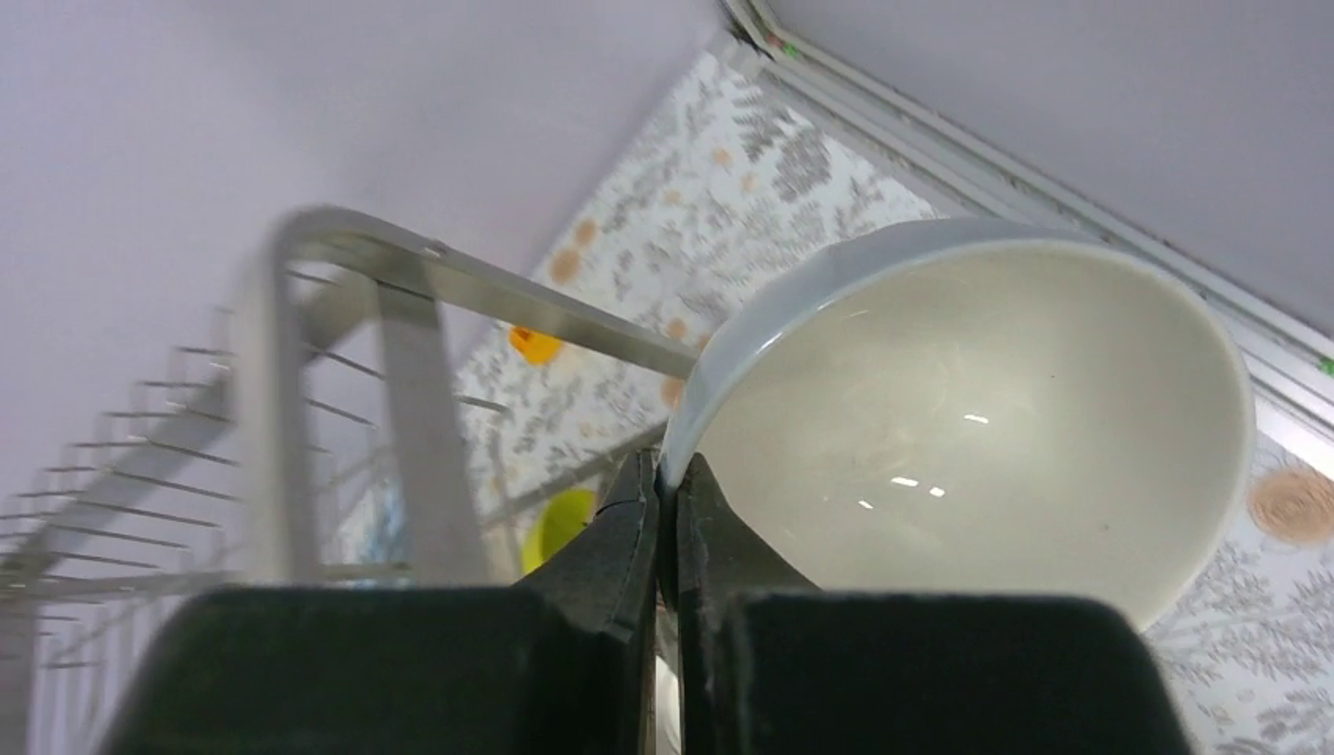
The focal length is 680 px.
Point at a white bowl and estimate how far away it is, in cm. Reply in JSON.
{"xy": [965, 416], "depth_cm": 17.1}
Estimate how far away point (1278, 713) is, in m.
0.358
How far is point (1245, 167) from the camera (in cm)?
33.2
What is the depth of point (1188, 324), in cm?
12.4
